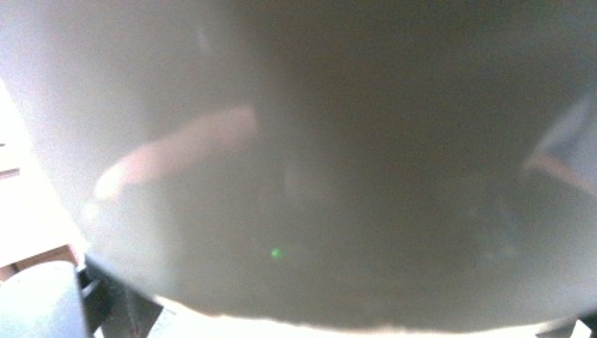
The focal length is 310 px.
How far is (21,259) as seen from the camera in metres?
1.27
